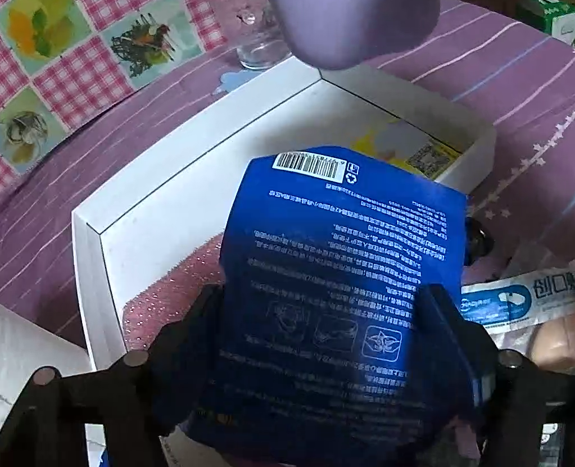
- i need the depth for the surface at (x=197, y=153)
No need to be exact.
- Close to 294 millimetres.
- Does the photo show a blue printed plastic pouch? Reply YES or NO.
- YES
